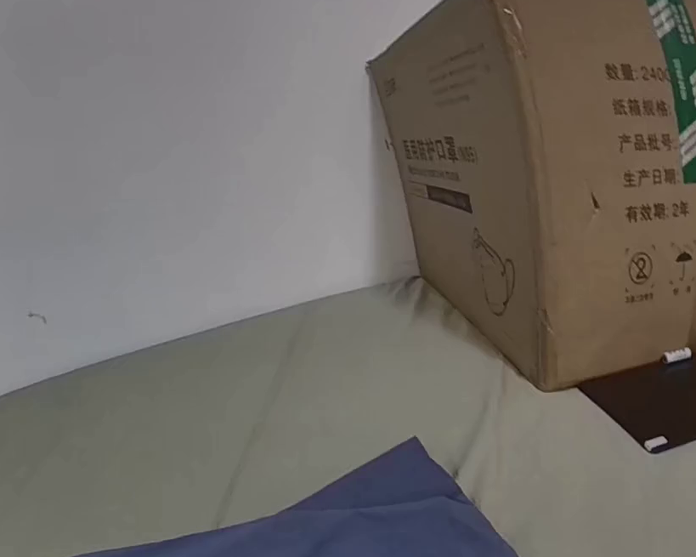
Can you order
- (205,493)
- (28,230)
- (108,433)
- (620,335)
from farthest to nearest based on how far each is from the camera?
1. (28,230)
2. (108,433)
3. (620,335)
4. (205,493)

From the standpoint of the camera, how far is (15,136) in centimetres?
93.2

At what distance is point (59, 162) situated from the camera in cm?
96.9

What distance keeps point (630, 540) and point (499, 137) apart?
1.474 feet

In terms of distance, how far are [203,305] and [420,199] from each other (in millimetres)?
546

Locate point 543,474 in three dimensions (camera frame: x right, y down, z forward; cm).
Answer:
(20.4, 17.8, 43.9)

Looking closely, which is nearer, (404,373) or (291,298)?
(404,373)

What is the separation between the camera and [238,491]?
1.593ft

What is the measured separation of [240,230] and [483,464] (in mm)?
784

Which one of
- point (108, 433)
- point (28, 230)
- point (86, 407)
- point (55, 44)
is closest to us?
point (108, 433)

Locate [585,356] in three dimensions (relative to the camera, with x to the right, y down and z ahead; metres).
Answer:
(0.310, 0.079, 0.589)

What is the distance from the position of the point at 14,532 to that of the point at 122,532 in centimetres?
18.9

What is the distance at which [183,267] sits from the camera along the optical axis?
42.48 inches

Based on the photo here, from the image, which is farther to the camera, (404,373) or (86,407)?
(86,407)

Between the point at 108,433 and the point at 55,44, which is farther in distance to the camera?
the point at 55,44

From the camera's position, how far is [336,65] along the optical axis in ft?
3.420

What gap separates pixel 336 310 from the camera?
1015 mm

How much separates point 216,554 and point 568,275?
50.2 cm

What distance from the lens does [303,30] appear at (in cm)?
101.3

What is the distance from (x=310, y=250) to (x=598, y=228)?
692 millimetres

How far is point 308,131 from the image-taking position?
1.065m

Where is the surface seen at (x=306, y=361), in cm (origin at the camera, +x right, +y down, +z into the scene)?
(-6.8, 13.7, 79.3)

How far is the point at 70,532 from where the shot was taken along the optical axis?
445 millimetres
